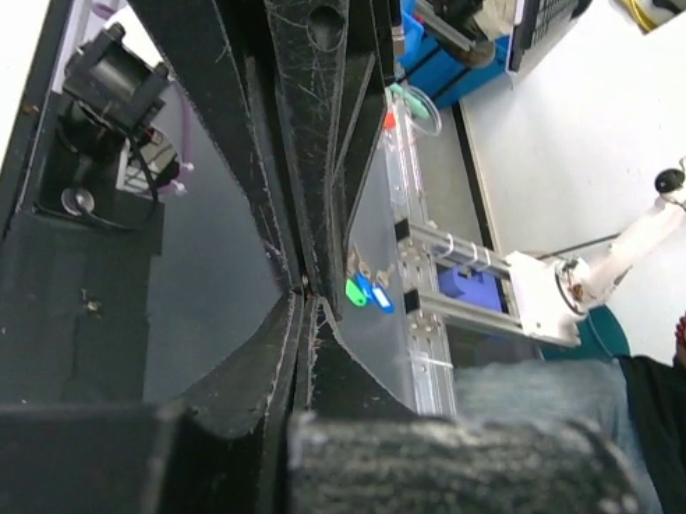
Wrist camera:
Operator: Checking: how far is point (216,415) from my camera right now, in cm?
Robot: 7 cm
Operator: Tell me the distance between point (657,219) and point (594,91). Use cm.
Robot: 173 cm
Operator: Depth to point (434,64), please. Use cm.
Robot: 191 cm
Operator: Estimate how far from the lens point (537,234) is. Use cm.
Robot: 242 cm
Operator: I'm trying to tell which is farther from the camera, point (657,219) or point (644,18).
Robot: point (644,18)
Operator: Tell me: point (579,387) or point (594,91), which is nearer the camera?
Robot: point (579,387)
